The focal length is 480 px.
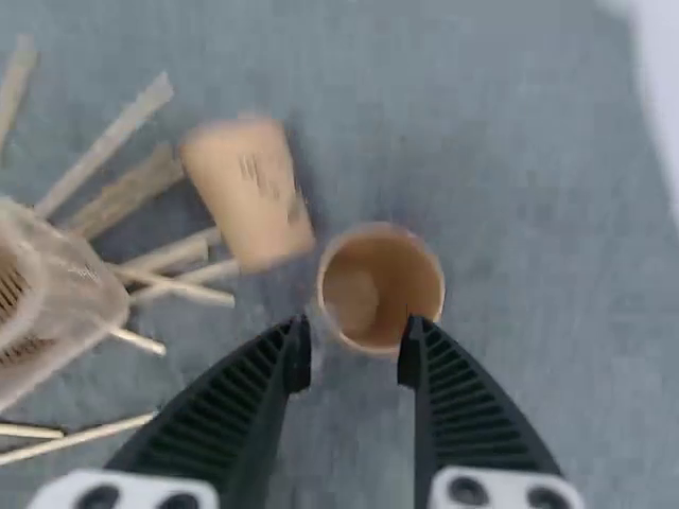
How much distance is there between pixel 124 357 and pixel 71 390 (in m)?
0.03

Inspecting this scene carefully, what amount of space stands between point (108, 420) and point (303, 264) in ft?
0.51

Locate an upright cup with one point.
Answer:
[381, 284]

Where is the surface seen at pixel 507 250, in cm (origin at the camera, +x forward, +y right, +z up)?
(39.6, 13.0, 0.4)

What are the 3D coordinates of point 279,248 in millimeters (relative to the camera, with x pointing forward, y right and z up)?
(291, -43, 4)

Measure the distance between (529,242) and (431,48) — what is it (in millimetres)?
193

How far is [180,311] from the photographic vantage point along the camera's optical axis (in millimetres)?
316

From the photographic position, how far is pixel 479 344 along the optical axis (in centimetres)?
36.8

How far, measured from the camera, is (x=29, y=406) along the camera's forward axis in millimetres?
281

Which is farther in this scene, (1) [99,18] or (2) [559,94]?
(2) [559,94]

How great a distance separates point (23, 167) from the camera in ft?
1.02

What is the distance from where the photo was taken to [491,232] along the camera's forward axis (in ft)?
1.30

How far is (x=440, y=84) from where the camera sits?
1.384 feet

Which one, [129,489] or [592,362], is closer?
[129,489]

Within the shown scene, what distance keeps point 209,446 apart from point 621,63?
0.56m

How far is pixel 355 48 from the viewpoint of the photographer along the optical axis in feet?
1.34

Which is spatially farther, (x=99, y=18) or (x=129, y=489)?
(x=99, y=18)

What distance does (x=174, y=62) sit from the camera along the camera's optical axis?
360 mm
